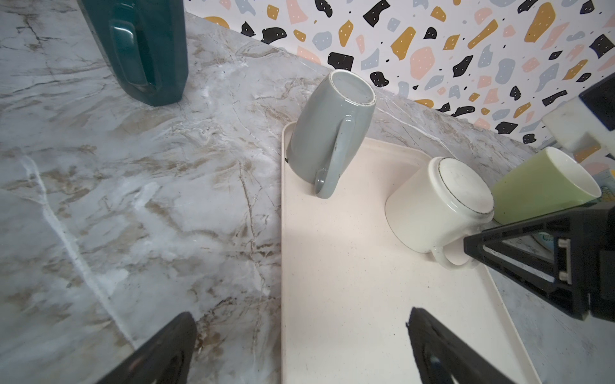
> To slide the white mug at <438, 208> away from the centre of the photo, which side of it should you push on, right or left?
left
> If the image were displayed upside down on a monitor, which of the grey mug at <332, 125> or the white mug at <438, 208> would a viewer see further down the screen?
the grey mug
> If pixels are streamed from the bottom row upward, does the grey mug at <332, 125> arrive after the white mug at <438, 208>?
yes
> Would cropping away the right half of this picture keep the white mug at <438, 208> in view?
no
